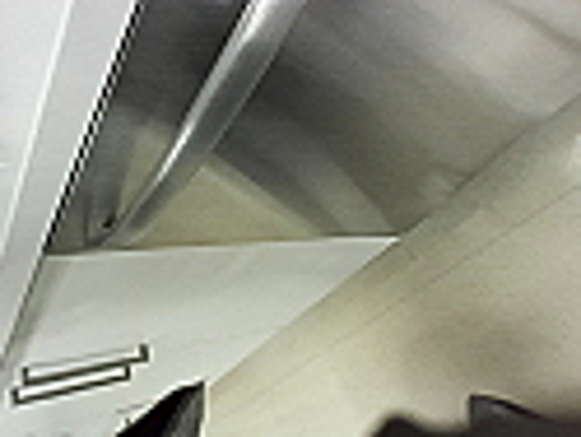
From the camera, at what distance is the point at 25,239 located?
1.284 ft

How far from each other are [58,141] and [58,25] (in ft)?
0.300

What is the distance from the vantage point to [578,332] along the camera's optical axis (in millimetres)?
792

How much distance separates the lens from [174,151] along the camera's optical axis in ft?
0.979

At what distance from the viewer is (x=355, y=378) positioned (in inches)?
45.76

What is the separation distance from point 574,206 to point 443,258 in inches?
10.73

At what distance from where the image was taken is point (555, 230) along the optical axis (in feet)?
2.688

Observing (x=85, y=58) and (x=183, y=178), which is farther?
(x=183, y=178)

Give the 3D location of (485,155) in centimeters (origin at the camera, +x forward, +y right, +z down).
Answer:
(76.9, 35.2, -11.4)

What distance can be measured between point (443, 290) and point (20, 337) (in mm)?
834

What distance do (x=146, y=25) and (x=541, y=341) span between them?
0.888 meters

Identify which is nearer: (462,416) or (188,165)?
(188,165)

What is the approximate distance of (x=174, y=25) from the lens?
278 millimetres

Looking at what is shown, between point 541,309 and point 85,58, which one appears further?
point 541,309

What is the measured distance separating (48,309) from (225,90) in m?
0.489

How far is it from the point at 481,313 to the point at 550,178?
309mm

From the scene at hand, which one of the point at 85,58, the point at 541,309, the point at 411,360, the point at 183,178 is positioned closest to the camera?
the point at 85,58

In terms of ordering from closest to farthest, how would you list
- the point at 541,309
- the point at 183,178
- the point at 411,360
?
1. the point at 183,178
2. the point at 541,309
3. the point at 411,360

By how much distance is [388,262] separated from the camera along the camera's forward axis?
42.72 inches

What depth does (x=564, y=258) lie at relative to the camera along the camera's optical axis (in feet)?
2.652

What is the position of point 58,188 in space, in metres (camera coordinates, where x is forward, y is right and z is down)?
(0.347, -0.195, -0.026)

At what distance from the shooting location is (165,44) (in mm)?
286

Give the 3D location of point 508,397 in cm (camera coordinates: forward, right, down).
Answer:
(87.0, 44.5, 36.6)
